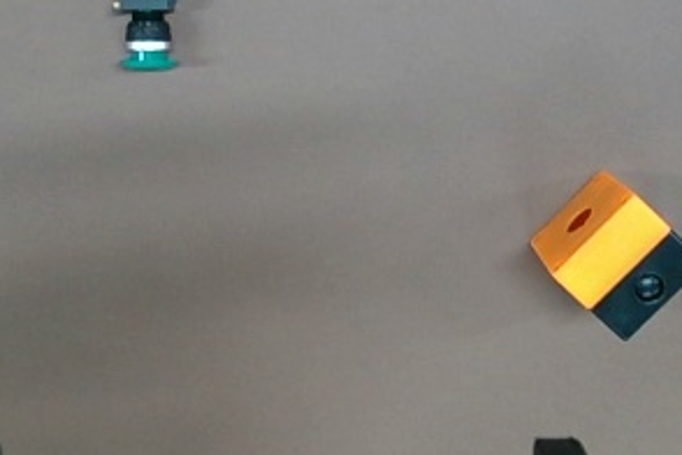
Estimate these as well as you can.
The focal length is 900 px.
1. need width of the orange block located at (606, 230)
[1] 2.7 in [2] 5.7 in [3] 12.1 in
1
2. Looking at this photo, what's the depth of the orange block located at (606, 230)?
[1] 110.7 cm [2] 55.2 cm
2
